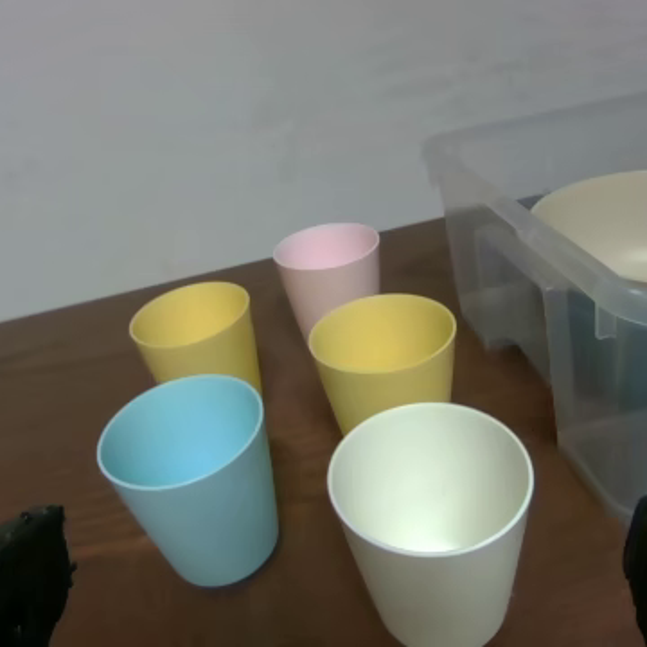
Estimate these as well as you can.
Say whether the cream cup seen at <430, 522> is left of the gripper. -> nope
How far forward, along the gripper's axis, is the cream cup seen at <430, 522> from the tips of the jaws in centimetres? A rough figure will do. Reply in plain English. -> Depth-wise, along the approach, the cream cup seen at <430, 522> lies in front of the fingers by 14 cm.
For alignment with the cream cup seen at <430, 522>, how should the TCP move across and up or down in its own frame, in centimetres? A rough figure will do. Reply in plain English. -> Aligning the claw with the cream cup seen at <430, 522> in the end effector's frame takes 5 cm right and 14 cm down.
